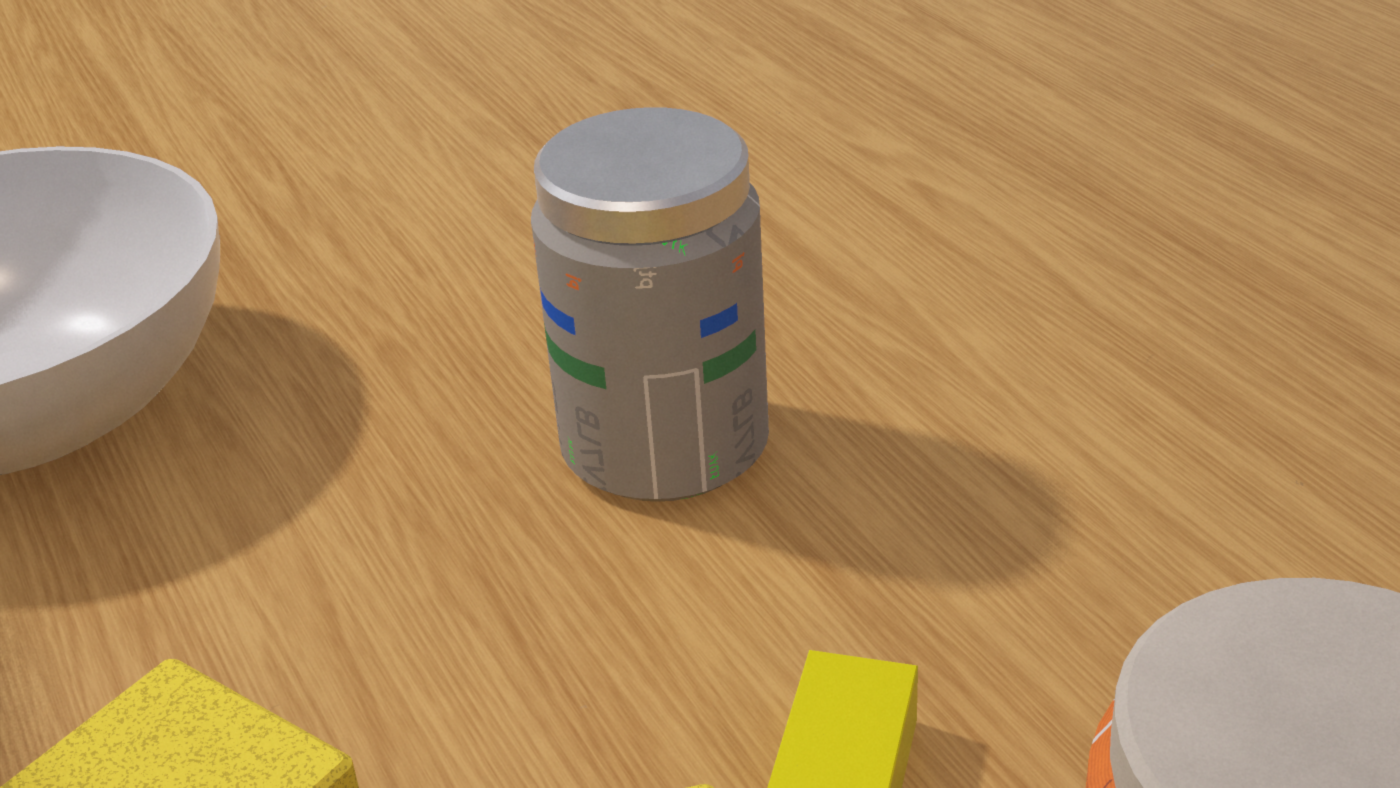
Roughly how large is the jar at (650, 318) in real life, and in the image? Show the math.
True span: about 12.9 cm
Edge pixels: (639, 108), (660, 501)
Apparent span = sqrt((660 - 639)^2 + (501 - 108)^2) = 394 px
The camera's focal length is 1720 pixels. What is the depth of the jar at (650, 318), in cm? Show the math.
Depth = focal length * true span / apparent span = 1720 * 12.9 / 394 = 56.3 cm
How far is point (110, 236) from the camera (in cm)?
68.9
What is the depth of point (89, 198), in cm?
68.9
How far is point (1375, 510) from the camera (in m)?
0.559
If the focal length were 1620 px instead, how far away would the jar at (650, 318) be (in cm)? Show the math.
Depth = focal length * true span / apparent span = 1620 * 12.9 / 394 = 53.0 cm
